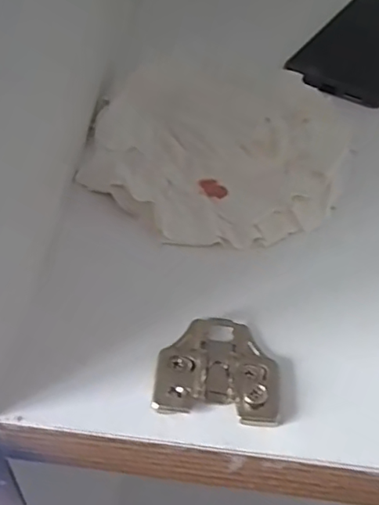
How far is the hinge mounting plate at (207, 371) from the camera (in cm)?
24.8
